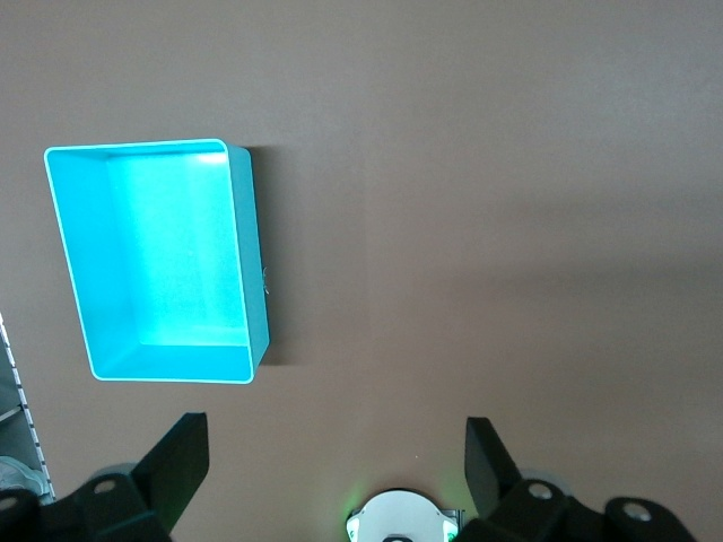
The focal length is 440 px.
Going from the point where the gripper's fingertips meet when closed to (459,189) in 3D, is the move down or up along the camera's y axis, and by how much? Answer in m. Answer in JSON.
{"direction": "up", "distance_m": 0.181}

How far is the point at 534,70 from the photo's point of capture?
0.55 metres

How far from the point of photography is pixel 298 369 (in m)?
0.69

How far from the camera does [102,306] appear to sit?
2.088 feet

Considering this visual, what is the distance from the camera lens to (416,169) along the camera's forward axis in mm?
597

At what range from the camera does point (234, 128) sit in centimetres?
60.7

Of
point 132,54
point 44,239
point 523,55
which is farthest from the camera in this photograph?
point 44,239

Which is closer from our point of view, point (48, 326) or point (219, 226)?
point (219, 226)

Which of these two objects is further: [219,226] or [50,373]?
[50,373]

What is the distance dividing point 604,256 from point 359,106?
1.289 ft

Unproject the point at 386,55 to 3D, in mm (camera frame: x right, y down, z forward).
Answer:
(28, -285, 563)

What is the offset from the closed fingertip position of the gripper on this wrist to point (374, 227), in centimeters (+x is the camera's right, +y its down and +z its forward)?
(2.4, -13.1, 45.9)

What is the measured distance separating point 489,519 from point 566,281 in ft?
1.93

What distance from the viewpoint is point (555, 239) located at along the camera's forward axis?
60.1cm

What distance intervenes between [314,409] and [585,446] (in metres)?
0.43

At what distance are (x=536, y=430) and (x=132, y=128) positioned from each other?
29.67 inches

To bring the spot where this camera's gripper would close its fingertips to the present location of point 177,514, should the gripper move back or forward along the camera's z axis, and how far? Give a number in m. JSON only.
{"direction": "back", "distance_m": 0.039}

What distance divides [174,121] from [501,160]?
0.46m

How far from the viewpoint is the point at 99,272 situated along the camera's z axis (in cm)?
63.2

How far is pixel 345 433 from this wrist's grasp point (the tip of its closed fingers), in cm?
58.5

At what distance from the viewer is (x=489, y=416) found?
68.1 cm

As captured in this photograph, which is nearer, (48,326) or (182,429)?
(182,429)

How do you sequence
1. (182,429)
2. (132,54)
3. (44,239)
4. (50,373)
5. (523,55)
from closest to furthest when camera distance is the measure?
(182,429) < (523,55) < (132,54) < (44,239) < (50,373)

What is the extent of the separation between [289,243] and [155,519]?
1.866ft

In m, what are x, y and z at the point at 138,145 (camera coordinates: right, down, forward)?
(-0.272, -0.157, 0.522)

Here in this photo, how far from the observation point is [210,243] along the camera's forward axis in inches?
25.80

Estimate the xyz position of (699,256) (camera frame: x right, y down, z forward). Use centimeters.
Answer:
(45.3, -2.6, 58.7)
